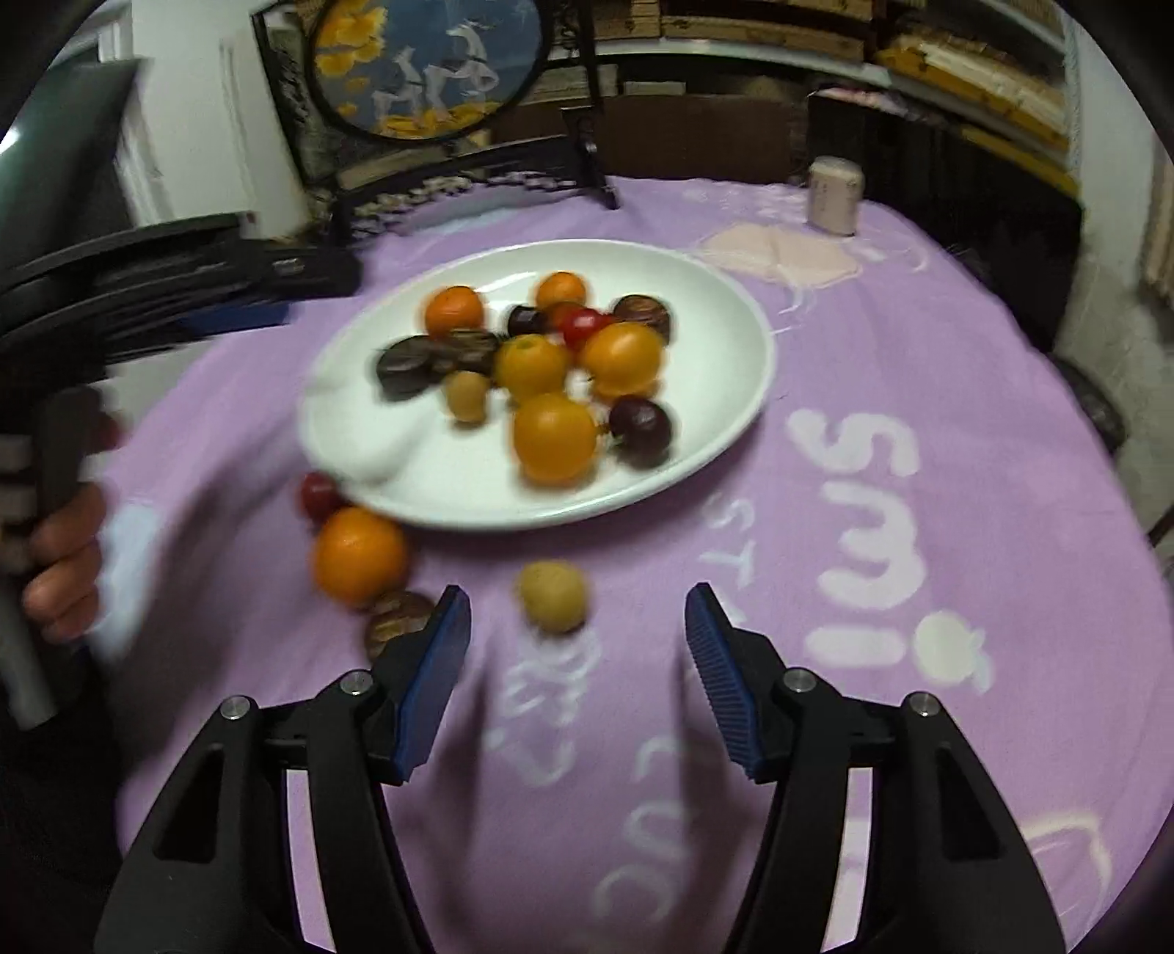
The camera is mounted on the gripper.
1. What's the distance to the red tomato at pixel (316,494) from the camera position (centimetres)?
Approximately 18.0 cm.
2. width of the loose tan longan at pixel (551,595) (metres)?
Approximately 0.024 m.
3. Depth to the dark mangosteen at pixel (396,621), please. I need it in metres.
Approximately 0.139 m.
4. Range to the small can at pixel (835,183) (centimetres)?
Approximately 35.8 cm.
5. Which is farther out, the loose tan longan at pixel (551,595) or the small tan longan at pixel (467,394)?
The small tan longan.
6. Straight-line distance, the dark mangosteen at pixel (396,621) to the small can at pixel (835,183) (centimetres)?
Approximately 55.1 cm.
